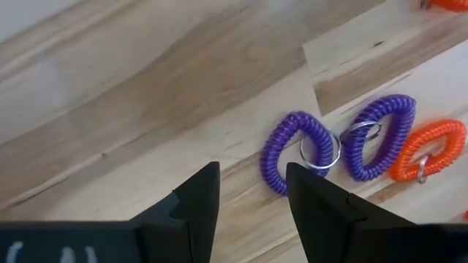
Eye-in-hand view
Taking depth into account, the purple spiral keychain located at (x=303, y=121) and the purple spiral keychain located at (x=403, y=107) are 6.8 cm apart.
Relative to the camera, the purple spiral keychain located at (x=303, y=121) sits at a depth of 13.6 cm.
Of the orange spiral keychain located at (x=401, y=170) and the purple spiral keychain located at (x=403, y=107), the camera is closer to the purple spiral keychain.
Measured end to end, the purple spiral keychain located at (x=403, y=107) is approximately 6.0 cm.
